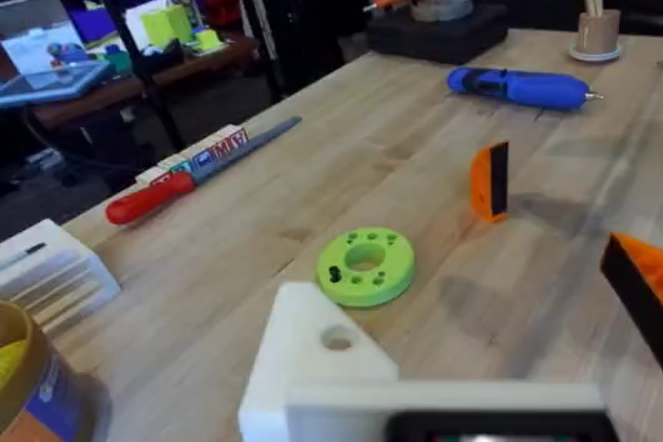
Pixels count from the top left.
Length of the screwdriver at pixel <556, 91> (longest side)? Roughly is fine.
22 centimetres.
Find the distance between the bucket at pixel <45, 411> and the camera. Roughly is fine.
27 centimetres.
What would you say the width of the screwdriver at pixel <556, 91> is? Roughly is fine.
4 centimetres.
